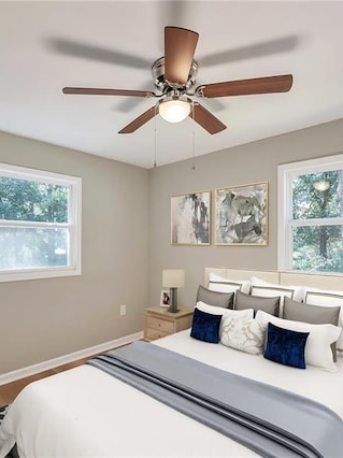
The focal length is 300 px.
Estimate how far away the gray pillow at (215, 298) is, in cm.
294.3
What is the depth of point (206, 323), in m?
2.645
